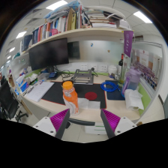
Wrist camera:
Estimate the distance from the camera to the orange bottle at pixel column 70, row 96. [cm] Digits only.
Answer:
27.0
Any idea how wide the orange bottle at pixel column 70, row 96 is? [cm] Digits only.
Answer:
6.5
